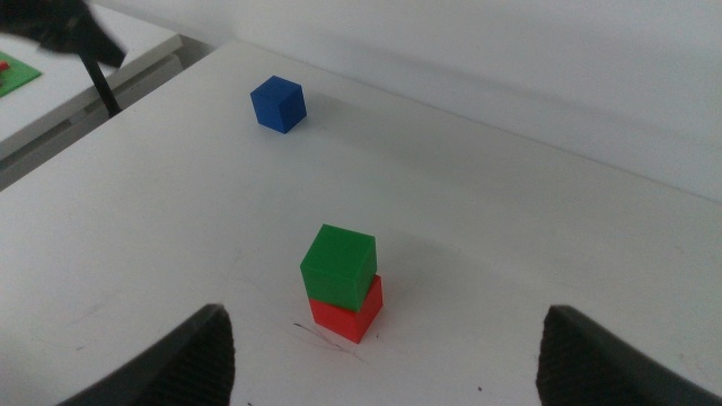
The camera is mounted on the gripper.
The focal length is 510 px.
> Give your best guess for how wide the green cube at 340,261 is.
Approximately 6.1 cm
> Give your best guess for how wide the blue cube at 276,97 is.
Approximately 8.0 cm
> Please tell me the depth of the green cube at 340,261 as seen from the camera.
Approximately 41.9 cm
